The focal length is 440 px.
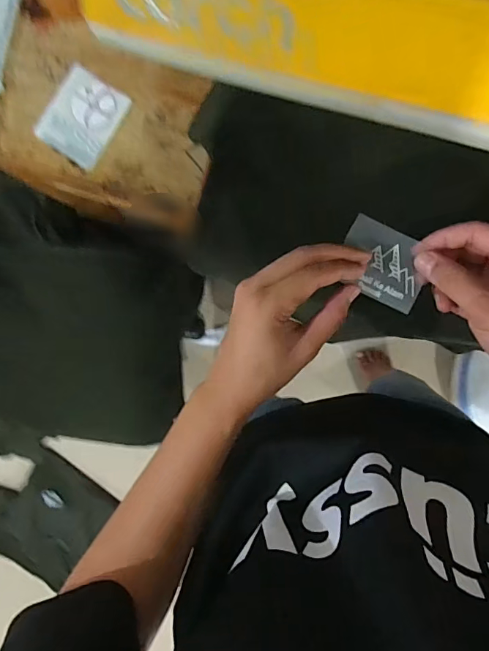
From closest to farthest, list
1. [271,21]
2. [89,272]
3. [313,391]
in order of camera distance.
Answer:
[271,21]
[89,272]
[313,391]

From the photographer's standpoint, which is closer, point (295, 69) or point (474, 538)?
point (295, 69)

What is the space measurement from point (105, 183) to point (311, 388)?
35.50 inches

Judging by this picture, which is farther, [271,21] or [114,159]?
[114,159]

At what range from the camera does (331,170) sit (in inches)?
15.46

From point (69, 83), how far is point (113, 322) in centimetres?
60.3

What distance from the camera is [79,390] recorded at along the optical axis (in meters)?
1.050

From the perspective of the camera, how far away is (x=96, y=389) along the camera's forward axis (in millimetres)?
1069

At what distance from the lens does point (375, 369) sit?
128.4cm

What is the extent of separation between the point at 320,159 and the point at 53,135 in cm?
36.1

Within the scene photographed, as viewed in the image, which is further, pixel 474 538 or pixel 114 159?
pixel 114 159

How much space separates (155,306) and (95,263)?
17.3cm

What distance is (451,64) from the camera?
0.498ft

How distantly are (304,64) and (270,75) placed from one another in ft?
0.045

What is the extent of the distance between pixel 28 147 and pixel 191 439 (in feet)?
1.515

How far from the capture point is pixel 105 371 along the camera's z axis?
107.7cm

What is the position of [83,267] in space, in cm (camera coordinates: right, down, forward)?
(-35.9, -13.0, 98.7)

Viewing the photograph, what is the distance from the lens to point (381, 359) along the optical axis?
50.51 inches

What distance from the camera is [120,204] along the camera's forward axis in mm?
560

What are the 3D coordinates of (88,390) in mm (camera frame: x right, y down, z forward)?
(-374, 157, 1060)

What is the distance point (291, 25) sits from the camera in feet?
0.512

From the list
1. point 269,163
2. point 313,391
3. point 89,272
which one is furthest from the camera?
point 313,391

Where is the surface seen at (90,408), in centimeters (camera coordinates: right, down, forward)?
(-37.0, 20.0, 106.6)
